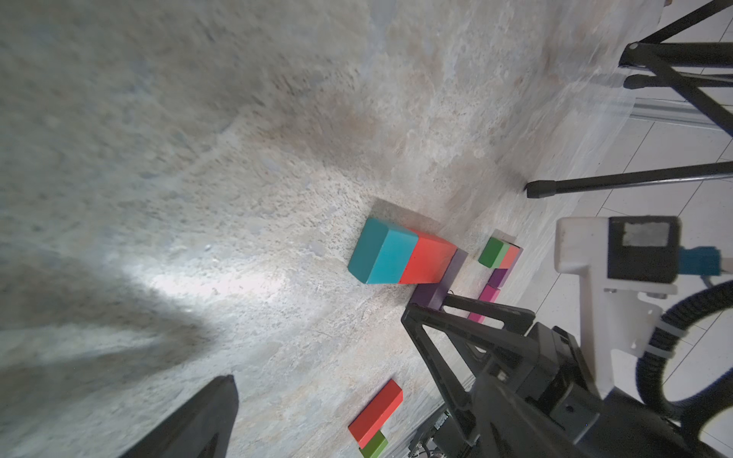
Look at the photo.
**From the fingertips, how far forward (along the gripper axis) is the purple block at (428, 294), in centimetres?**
9.3

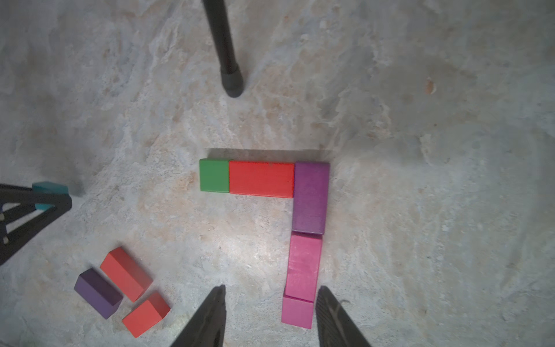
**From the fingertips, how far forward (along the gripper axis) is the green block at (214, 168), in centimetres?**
10.9

